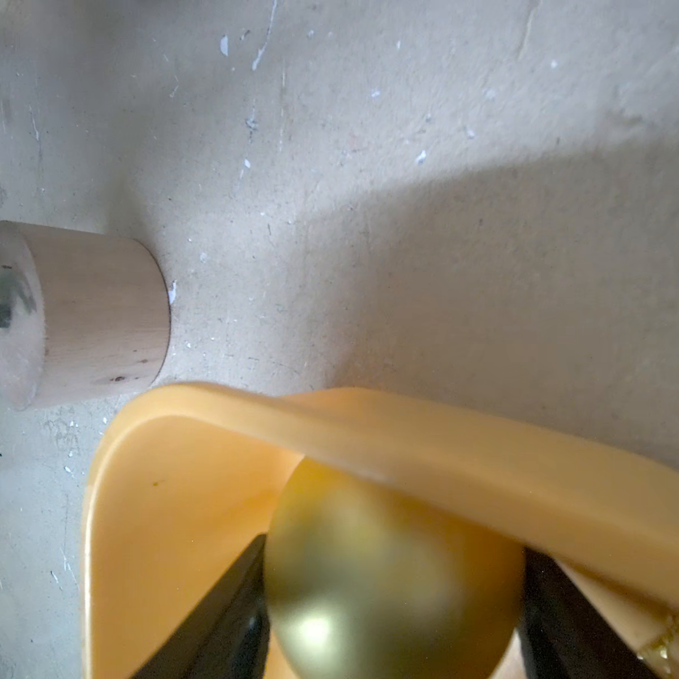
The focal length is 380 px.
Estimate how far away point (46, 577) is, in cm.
28.8
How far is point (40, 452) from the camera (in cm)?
28.0
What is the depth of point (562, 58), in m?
0.096
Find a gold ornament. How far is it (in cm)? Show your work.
Pixel: (392, 564)
Edges: (264, 553), (508, 644)
Apparent size = √((508 - 264)² + (644 - 553)²) = 260 px
Actual size ≈ 5.0 cm
Depth = focal length × actual size / apparent size = 380 × 5.0 / 260 = 7.3 cm
